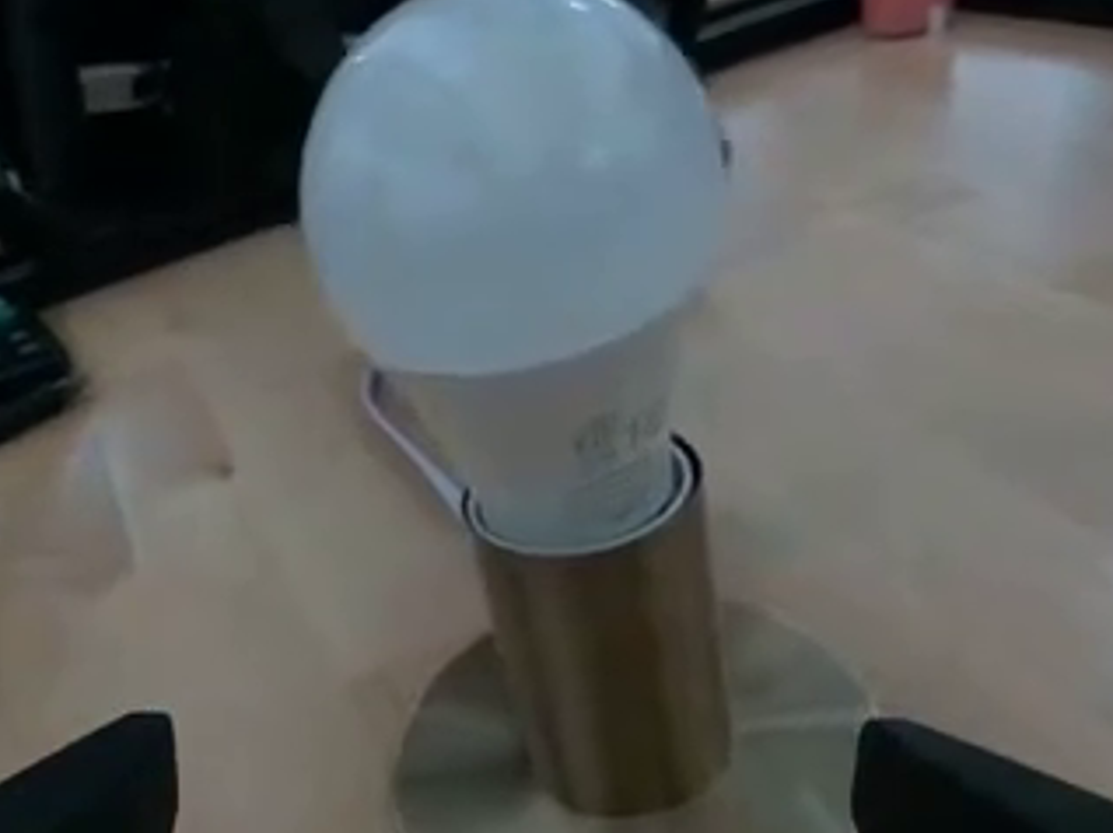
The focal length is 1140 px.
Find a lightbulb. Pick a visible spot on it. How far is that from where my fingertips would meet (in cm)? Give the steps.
Where the fingertips would meet: at (518, 743), depth ~ 10.9 cm
Lightbulb: at (516, 194), depth ~ 14.3 cm
Ahead = object depth - fingertip depth = 14.3 - 10.9 = 3.4 cm
Right of the fingertips ~ 0.3 cm
Down from the fingertips ~ -6.3 cm
Total distance = sqrt(ahead**2 + right**2 + down**2) = sqrt(3.4**2 + 0.3**2 + (-6.3)**2) = 7.2 cm
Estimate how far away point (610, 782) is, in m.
0.22
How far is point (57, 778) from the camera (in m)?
0.09
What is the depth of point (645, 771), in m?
0.22
